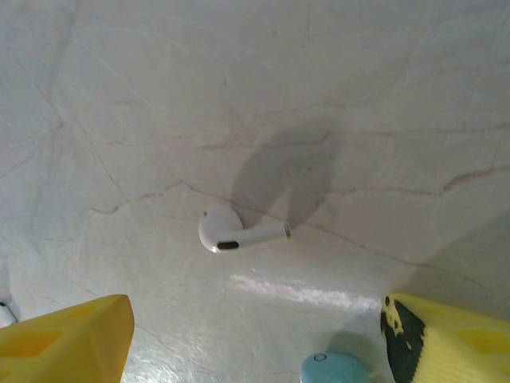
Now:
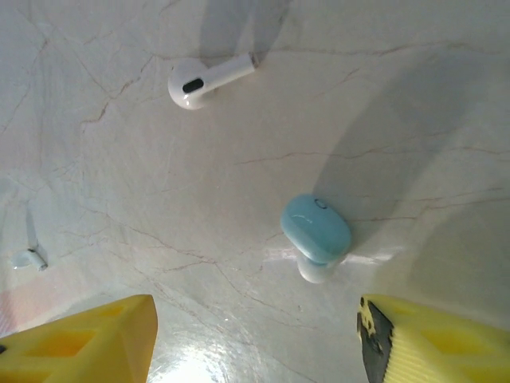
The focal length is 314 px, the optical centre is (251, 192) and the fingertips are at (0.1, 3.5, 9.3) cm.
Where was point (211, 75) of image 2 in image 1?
[247, 239]
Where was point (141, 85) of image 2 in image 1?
[163, 202]
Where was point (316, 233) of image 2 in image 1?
out of view
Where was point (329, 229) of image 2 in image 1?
out of view
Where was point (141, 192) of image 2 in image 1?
[146, 292]
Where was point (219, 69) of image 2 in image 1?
[254, 232]
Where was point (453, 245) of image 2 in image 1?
out of view
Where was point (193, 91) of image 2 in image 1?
[226, 248]
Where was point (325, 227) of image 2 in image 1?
out of view
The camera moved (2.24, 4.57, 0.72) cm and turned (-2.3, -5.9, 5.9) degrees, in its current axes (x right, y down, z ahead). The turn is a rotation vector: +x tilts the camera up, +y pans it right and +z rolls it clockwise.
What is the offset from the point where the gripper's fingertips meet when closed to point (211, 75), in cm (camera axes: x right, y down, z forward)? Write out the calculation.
In image 1: (247, 239)
Lens distortion: small
Without the rotation = (247, 239) rotated by (2.3, 5.9, -5.9) degrees = (284, 225)
Shift in y = 225 - 75 = 150 px
Pixels from centre = 225 - 192 = 33 px
Depth = (focal length * move down - pixels from centre * move ahead) / shift = (314 * 4.57 - 33 * 0.72) / 150 = (1434.98 - 23.76) / 150 = 1411.22 / 150 = 9.4 cm
Right of the camera = (x - centre x) * depth / focal length = (211 - 251) * 9.4 / 314 = -1.2 cm
Down from the camera = (y - centre y) * depth / focal length = (75 - 192) * 9.4 / 314 = -3.5 cm
From the fingertips = (right, down, depth) - fingertips = (-1.2, -3.5, 9.4) - (0.1, 3.5, 9.3) = (-1.3, -7.0, 0.1) cm
Would the fingertips close on that exact spot? no
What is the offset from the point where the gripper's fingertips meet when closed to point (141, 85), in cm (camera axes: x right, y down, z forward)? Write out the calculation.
In image 1: (163, 202)
Lens distortion: small
Without the rotation = (163, 202) rotated by (2.3, 5.9, -5.9) degrees = (198, 196)
Shift in y = 196 - 85 = 111 px
Pixels from centre = 196 - 192 = 4 px
Depth = (focal length * move down - pixels from centre * move ahead) / shift = (314 * 4.57 - 4 * 0.72) / 111 = (1434.98 - 2.88) / 111 = 1432.1 / 111 = 12.9 cm
Right of the camera = (x - centre x) * depth / focal length = (141 - 251) * 12.9 / 314 = -4.5 cm
Down from the camera = (y - centre y) * depth / focal length = (85 - 192) * 12.9 / 314 = -4.4 cm
From the fingertips = (right, down, depth) - fingertips = (-4.5, -4.4, 12.9) - (0.1, 3.5, 9.3) = (-4.6, -7.9, 3.6) cm
Would the fingertips close on that exact spot? no
